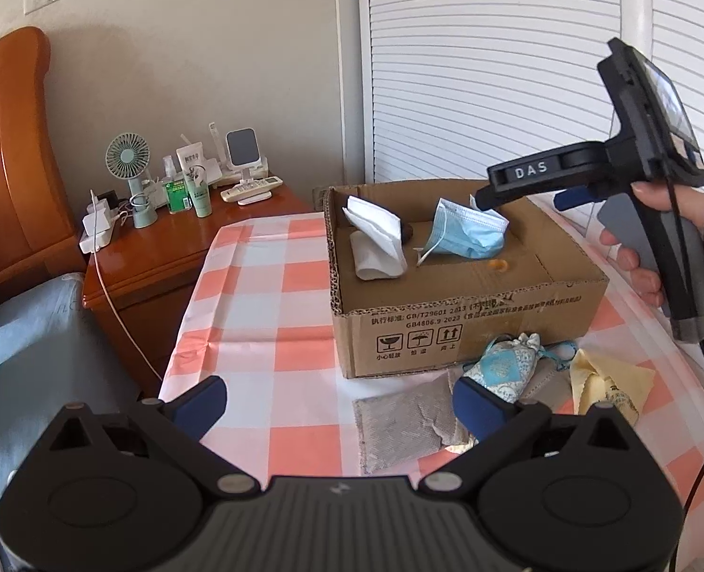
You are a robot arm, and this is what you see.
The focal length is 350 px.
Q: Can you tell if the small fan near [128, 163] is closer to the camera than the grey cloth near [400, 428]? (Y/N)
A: N
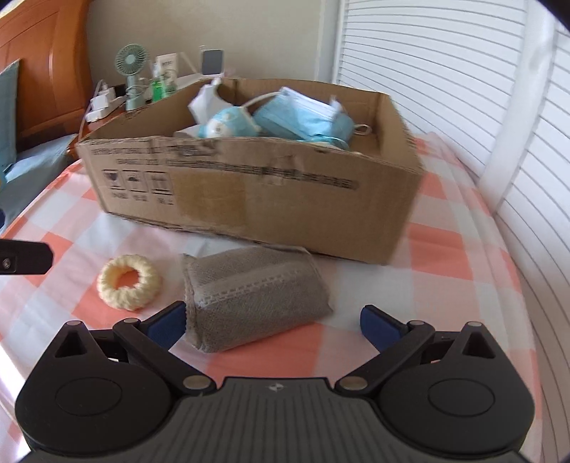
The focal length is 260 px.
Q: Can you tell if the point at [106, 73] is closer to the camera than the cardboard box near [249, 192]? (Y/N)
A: N
